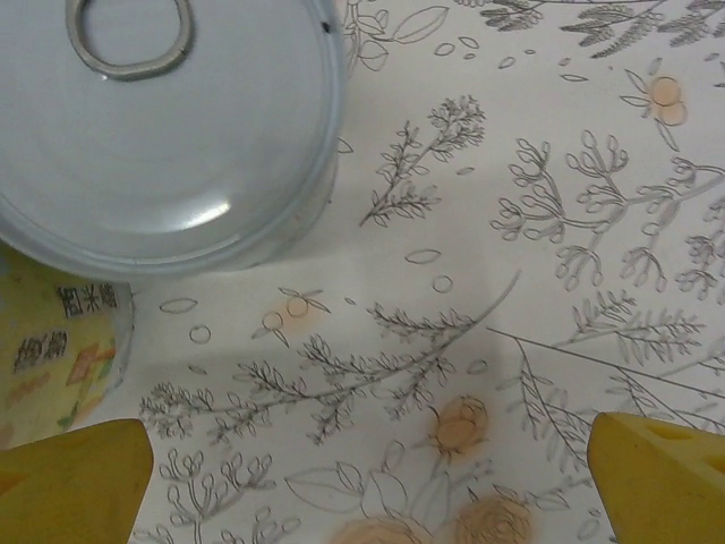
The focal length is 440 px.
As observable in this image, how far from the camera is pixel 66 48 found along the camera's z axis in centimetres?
7.7

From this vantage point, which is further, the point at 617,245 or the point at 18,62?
the point at 617,245

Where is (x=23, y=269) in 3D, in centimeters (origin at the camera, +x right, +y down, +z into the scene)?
(-7.1, -0.1, 9.0)

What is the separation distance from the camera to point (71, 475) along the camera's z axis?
2.72 inches

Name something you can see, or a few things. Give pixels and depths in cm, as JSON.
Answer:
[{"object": "white-lidded can", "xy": [160, 126], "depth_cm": 7.8}, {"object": "yellow-labelled can", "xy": [51, 363], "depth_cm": 10.0}]

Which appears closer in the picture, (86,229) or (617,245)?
(86,229)

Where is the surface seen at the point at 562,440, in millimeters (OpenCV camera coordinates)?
(67, 58, 150)

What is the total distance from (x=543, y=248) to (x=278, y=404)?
101 millimetres

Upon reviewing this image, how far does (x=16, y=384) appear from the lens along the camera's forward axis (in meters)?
0.089

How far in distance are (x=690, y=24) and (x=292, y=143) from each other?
0.157 meters

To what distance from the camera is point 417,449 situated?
146 mm

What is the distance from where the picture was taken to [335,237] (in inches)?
5.60

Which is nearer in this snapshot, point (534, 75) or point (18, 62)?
point (18, 62)

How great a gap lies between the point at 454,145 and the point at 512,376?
0.261 feet

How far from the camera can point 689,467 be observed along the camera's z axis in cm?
6.8

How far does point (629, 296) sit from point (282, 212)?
128 millimetres

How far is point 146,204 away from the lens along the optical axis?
0.079m

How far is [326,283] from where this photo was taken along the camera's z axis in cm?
14.2
